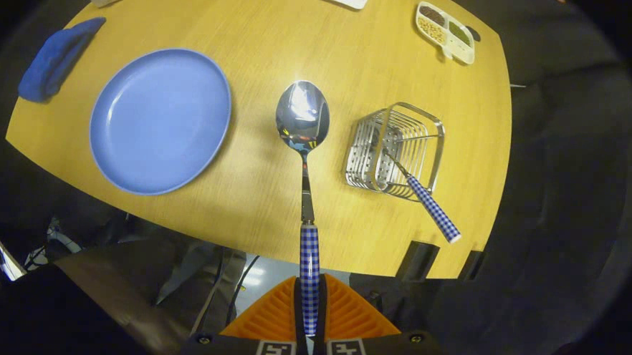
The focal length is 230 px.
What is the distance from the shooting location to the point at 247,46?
27.4 cm

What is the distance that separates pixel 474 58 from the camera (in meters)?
0.373

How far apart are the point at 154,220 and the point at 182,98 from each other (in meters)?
0.187

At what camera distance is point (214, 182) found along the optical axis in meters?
0.273

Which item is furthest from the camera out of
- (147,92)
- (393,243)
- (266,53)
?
(393,243)

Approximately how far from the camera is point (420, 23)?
320 millimetres

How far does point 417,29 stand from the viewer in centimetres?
33.5

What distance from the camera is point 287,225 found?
29.7cm

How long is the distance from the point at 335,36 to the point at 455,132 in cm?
27.2

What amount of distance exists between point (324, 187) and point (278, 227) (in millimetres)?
84

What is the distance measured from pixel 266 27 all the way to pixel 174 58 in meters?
0.145

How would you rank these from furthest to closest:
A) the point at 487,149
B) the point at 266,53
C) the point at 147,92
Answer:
the point at 487,149 > the point at 266,53 > the point at 147,92

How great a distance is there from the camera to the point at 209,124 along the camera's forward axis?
10.28 inches

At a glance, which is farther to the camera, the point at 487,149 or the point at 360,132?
the point at 487,149

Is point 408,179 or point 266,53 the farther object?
point 266,53

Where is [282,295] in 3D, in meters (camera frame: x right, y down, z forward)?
(-0.018, 0.072, 0.110)

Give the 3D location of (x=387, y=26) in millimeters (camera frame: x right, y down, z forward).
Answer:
(128, -314, 322)

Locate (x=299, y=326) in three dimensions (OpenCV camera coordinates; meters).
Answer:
(-0.007, 0.073, 0.081)

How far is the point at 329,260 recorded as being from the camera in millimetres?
314

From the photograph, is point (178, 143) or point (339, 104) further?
point (339, 104)

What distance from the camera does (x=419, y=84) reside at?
337mm

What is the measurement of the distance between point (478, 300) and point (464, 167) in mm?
535

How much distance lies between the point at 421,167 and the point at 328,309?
1.002 feet
